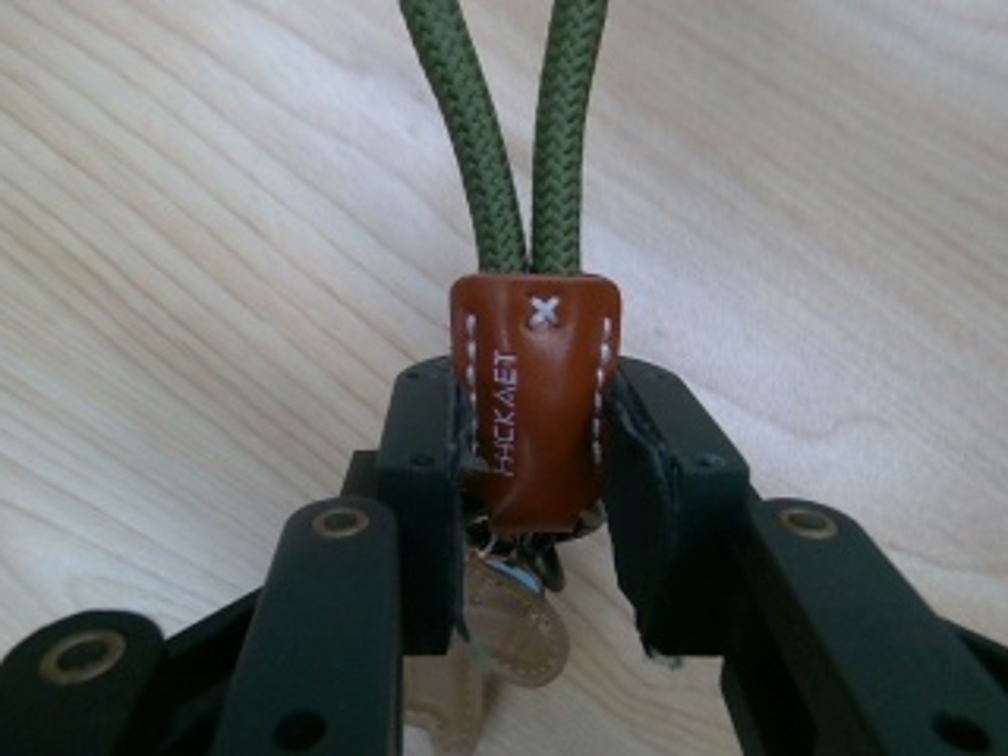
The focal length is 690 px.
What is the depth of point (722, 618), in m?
0.078
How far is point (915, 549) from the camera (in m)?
0.144
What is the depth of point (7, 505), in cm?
14.9
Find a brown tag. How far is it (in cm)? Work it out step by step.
Position in the image: (530, 322)
Endpoints: (535, 278), (535, 530)
Apparent span = 530 - 278 = 252 px
Real span: about 3.4 cm
Depth = focal length * real span / apparent span = 690 * 3.4 / 252 = 9.3 cm
